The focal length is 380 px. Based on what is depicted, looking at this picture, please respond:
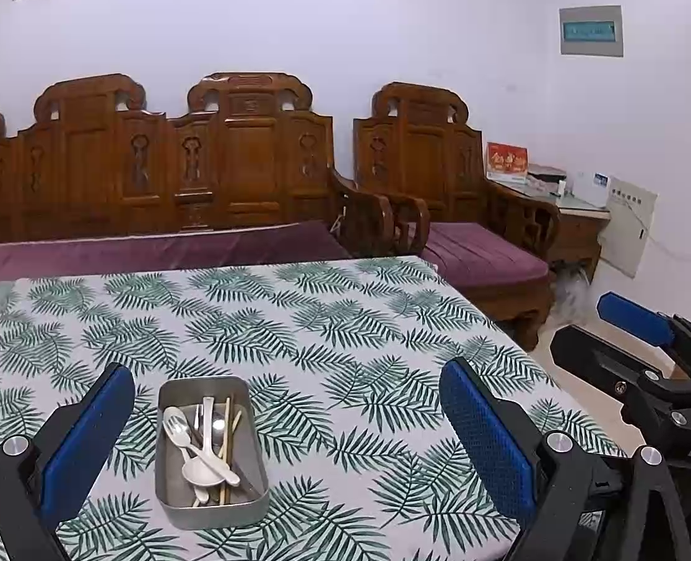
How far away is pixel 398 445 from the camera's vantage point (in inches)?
19.35

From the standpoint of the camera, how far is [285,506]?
38.6 centimetres

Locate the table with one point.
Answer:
(350, 331)

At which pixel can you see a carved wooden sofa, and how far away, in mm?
(164,182), 1381 mm

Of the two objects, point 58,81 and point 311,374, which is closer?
point 311,374

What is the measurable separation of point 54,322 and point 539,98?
8.011 ft

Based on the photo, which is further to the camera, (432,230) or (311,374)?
(432,230)

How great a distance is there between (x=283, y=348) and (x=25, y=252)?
123.8 centimetres

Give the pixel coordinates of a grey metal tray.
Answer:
(171,507)

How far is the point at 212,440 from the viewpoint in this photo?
442mm

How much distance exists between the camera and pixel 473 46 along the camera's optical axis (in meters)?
1.627

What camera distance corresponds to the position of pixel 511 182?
1.851 meters

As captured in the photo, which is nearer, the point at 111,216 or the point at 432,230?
the point at 111,216

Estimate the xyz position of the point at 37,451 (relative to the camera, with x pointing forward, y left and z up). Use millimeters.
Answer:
(61, 69, -43)

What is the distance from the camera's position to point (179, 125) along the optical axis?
1.353 metres

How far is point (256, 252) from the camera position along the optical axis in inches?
51.29

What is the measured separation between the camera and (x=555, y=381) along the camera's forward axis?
62.6 centimetres

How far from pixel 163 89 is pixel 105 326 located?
1143mm

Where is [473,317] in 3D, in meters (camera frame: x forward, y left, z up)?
(0.817, -0.289, -0.084)

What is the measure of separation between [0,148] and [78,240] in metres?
0.620
